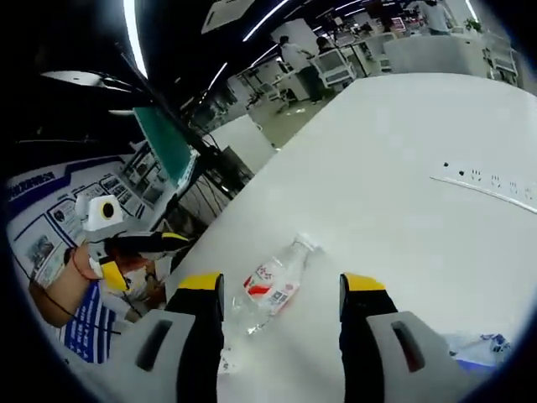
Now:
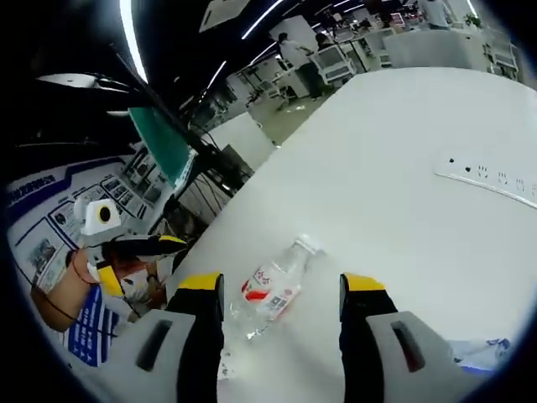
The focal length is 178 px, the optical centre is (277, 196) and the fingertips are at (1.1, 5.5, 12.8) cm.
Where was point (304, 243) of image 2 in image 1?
[304, 241]
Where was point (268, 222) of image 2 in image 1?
[268, 221]
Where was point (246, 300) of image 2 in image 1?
[248, 294]
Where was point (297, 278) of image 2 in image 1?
[297, 274]
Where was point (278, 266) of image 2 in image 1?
[280, 262]
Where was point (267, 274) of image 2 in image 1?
[269, 269]
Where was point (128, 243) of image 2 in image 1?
[131, 240]
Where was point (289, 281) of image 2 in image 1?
[289, 277]
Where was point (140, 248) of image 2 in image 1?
[143, 245]
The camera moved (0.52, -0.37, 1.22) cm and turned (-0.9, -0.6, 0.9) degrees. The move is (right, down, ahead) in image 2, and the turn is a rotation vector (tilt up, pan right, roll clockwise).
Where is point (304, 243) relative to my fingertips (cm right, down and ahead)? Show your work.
Match in image 1: (304, 241)
Lens distortion: small
With the camera's turn undone = (304, 241) rotated by (0.9, 0.6, -0.9) degrees = (306, 238)
Disparity in y = 238 − 243 = -5 px, too small to triangulate
Estimated depth ≈ 21.1 cm
Right of the camera ≈ 3.3 cm
Down from the camera ≈ 5.7 cm
Offset = (right, down, depth) − fingertips = (3.3, 5.7, 21.1) − (1.1, 5.5, 12.8) = (2.2, 0.2, 8.3) cm
Between the fingers? no
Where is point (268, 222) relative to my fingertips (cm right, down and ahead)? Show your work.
Match in image 1: (268, 221)
Lens distortion: small
With the camera's turn undone = (268, 221) rotated by (0.9, 0.6, -0.9) degrees = (270, 218)
Disparity in y = 218 − 222 = -4 px, too small to triangulate
Estimated depth ≈ 34.3 cm
Right of the camera ≈ -1.9 cm
Down from the camera ≈ 5.0 cm
Offset = (right, down, depth) − fingertips = (-1.9, 5.0, 34.3) − (1.1, 5.5, 12.8) = (-3.0, -0.5, 21.5) cm
Between the fingers? no
